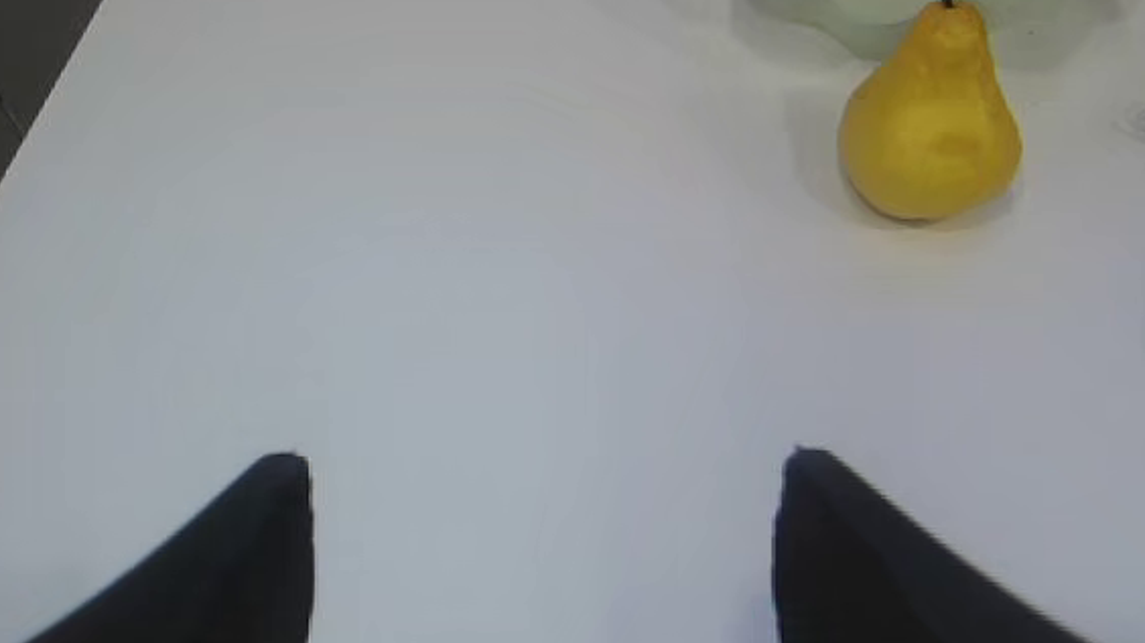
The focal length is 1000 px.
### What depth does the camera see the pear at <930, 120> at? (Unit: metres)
The depth is 0.39 metres.

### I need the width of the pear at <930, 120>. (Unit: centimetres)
That'd be about 7 centimetres.

